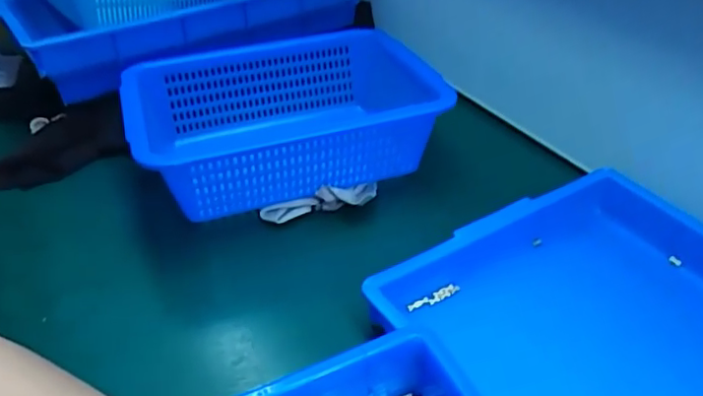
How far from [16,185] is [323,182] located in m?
0.34

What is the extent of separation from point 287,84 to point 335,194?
0.672 ft

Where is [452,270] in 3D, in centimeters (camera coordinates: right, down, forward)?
(8.6, 6.2, 51.8)

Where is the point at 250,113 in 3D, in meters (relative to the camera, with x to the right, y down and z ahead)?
(-0.123, -0.102, 0.737)

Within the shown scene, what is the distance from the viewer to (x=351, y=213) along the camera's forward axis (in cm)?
61.4

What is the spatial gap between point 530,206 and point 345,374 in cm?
24.5

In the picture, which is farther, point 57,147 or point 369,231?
point 57,147

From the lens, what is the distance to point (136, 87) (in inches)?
26.38

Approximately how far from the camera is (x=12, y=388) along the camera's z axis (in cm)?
27.9

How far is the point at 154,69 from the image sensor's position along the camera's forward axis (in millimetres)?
669

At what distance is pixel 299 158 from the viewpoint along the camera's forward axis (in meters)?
0.56

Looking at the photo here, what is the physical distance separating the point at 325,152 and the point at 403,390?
23.1 centimetres

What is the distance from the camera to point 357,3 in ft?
2.85

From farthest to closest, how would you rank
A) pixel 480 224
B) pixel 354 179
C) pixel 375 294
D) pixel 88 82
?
pixel 88 82, pixel 354 179, pixel 480 224, pixel 375 294

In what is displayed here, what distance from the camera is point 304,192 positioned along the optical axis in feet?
1.95

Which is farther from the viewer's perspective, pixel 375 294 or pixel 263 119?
pixel 263 119

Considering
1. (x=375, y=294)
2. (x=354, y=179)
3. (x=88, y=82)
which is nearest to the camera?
(x=375, y=294)

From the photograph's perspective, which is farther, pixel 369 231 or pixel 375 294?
pixel 369 231

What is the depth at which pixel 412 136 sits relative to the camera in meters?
0.58

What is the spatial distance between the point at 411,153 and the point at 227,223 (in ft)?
0.64

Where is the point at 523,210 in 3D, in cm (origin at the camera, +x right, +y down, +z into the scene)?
(15.4, 1.1, 54.4)

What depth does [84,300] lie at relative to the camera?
536mm

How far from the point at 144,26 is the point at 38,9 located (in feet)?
0.93
